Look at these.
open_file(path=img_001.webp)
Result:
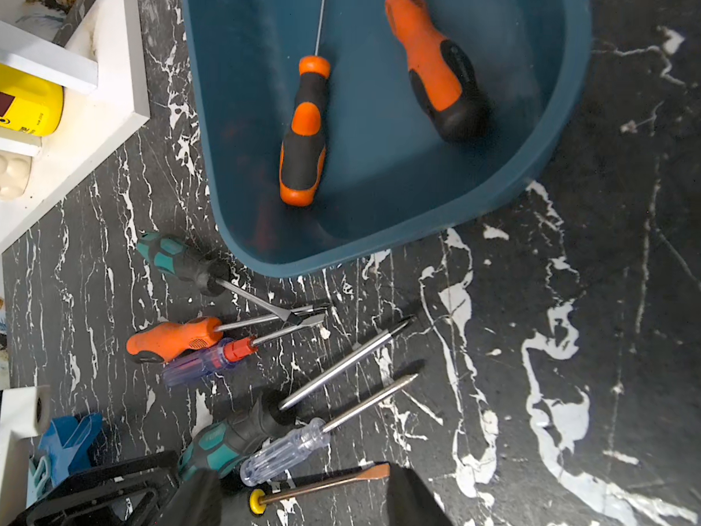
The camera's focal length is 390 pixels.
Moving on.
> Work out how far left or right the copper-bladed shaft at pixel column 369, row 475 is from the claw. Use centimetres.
3.5 centimeters right
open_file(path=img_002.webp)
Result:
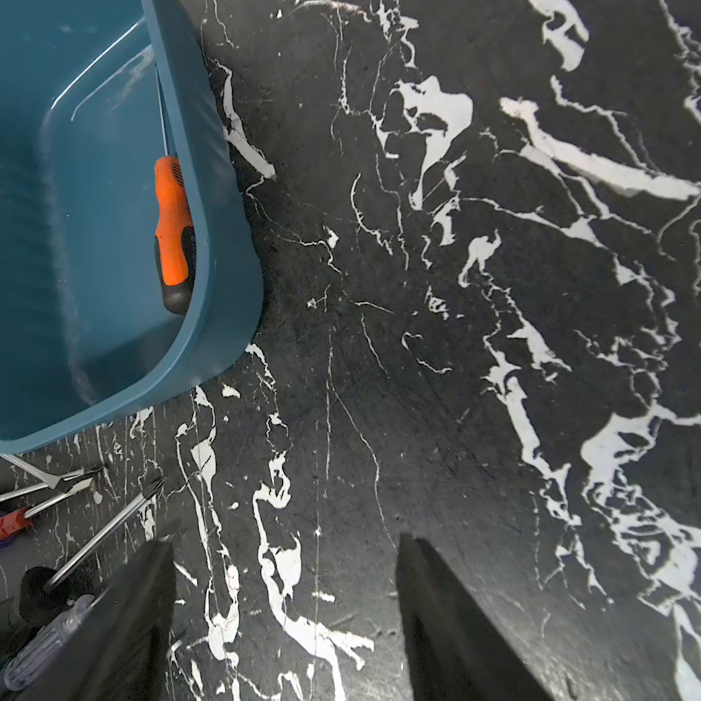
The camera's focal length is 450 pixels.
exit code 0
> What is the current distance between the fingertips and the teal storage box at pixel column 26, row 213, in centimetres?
28.1 centimeters
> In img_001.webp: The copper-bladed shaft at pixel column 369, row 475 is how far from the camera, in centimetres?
21.7 centimeters
